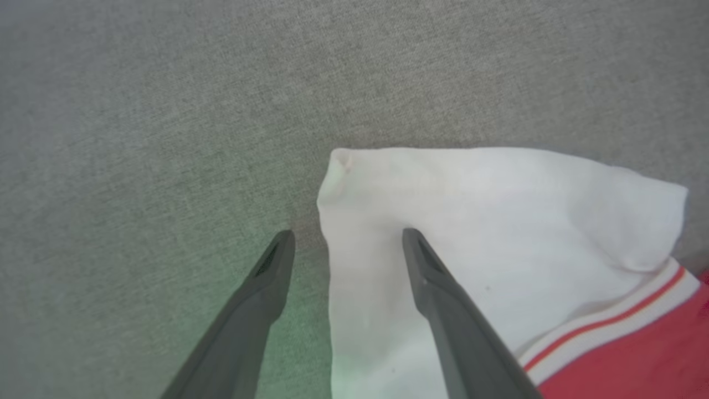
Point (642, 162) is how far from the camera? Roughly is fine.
About 11 centimetres
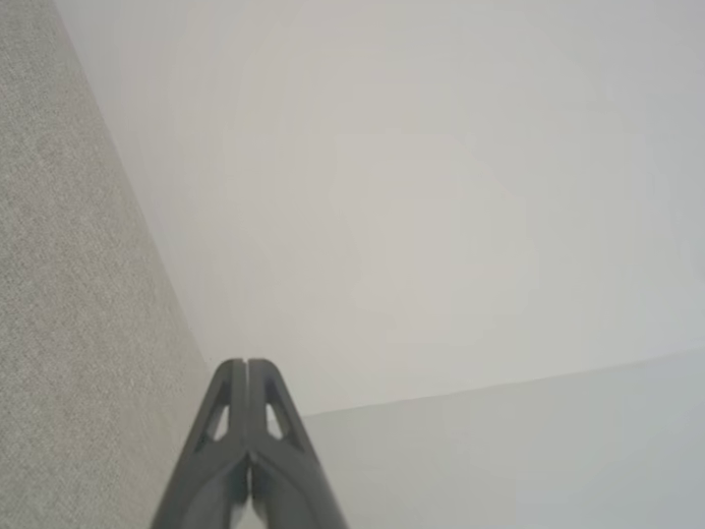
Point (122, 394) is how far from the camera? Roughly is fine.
About 27 centimetres
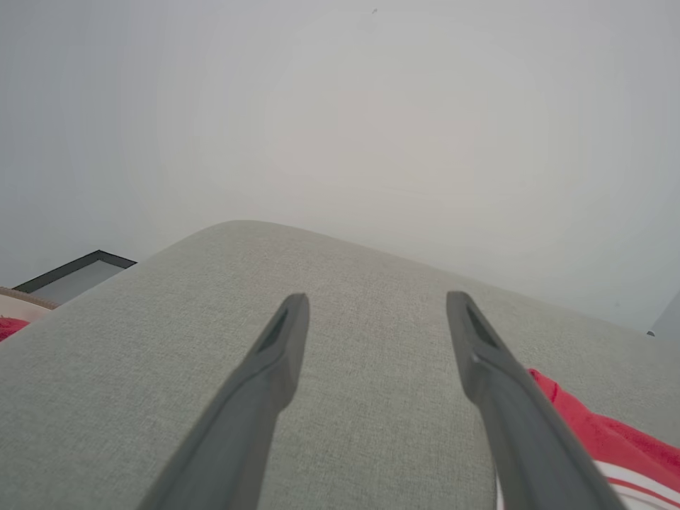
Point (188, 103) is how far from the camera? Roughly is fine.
About 68 centimetres
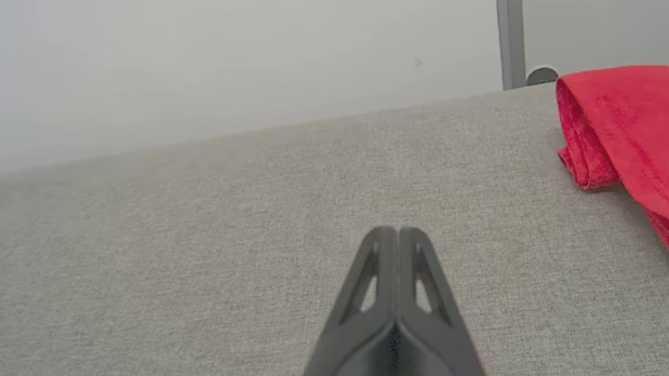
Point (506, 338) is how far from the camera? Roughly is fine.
About 22 centimetres
